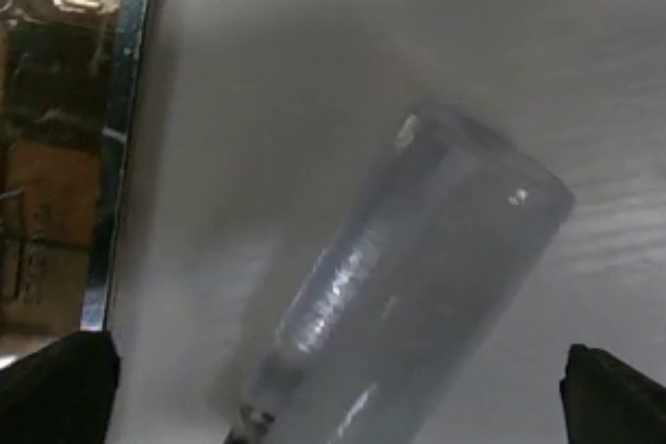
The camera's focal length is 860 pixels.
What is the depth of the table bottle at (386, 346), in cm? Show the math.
Real size ≈ 3.3 cm
Endpoints: (301, 288), (445, 387)
Size in the image = √((445 - 301)² + (387 - 288)²) = 175 px
Depth = focal length · real size / size in the image = 860 · 3.3 / 175 = 16.2 cm
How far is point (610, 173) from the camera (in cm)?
17.7
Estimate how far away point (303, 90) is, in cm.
16.5
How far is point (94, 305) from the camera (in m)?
0.173
